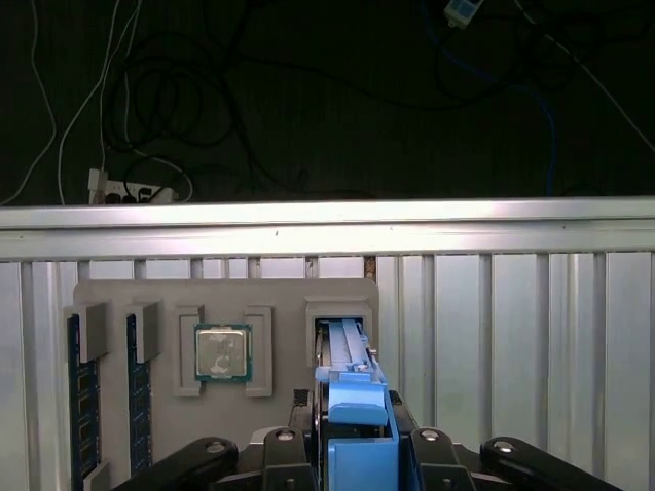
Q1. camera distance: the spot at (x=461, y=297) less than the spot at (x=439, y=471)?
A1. Nope.

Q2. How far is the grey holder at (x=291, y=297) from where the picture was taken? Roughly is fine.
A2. 11 inches.

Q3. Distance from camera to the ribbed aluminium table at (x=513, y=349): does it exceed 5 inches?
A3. Yep.

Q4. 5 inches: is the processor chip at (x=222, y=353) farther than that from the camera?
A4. Yep.

